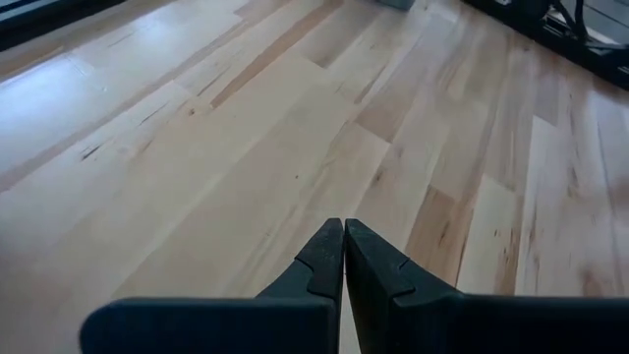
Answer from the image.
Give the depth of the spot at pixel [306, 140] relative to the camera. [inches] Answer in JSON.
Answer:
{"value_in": 10.1}
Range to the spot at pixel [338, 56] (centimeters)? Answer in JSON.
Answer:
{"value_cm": 33.1}
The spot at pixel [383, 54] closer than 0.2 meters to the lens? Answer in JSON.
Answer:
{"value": false}
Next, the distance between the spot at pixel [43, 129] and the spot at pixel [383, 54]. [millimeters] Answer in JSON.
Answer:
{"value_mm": 313}
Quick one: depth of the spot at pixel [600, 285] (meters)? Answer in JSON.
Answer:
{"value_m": 0.257}
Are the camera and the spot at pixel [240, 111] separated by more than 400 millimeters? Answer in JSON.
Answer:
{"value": false}
